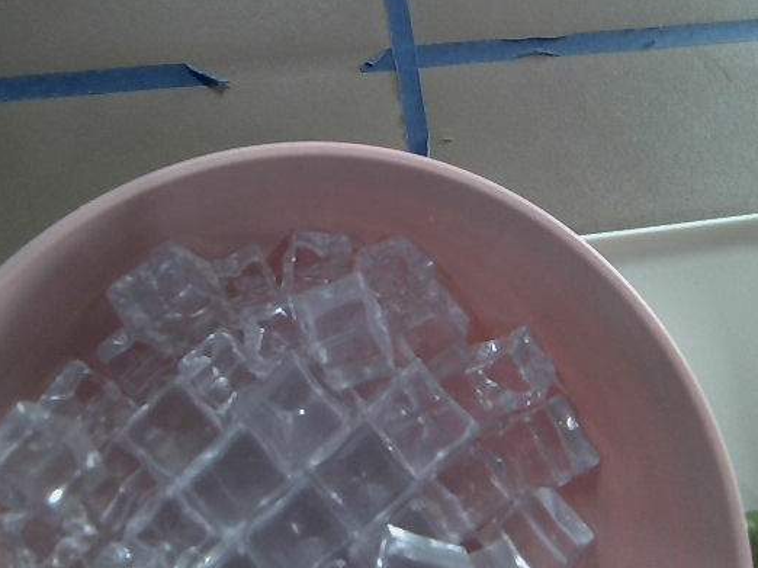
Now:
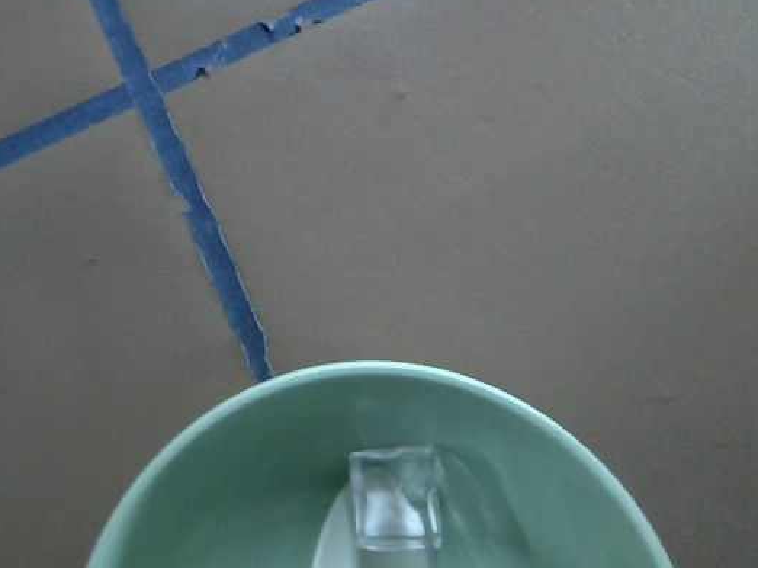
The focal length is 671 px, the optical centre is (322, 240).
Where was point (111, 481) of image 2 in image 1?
out of view
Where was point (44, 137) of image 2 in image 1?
out of view
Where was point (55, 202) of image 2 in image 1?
out of view
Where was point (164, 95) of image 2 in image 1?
out of view
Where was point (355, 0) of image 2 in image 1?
out of view
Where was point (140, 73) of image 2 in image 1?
out of view
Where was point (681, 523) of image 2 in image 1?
out of view
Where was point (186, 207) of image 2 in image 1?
out of view
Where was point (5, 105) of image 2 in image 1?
out of view
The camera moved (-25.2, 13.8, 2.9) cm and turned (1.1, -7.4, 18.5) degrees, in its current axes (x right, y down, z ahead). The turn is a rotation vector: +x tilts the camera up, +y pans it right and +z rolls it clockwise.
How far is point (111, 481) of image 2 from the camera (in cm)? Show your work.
Match in image 1: out of view, so can't triangulate
Depth ≈ 20.4 cm
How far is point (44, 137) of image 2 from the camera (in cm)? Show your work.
Match in image 1: out of view, so can't triangulate
Depth ≈ 22.9 cm
